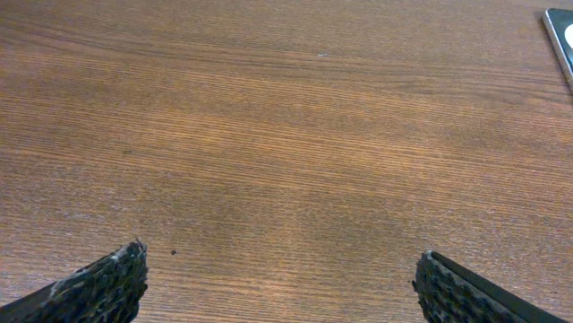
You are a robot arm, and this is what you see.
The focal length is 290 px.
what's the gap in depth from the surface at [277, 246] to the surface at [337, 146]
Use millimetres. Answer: 36mm
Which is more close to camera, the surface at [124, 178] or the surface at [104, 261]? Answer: the surface at [104, 261]
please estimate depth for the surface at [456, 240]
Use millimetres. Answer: 195mm
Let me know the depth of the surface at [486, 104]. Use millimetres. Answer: 249mm
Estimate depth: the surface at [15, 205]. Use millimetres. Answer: 193mm
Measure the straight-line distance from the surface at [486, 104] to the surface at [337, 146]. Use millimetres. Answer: 141mm
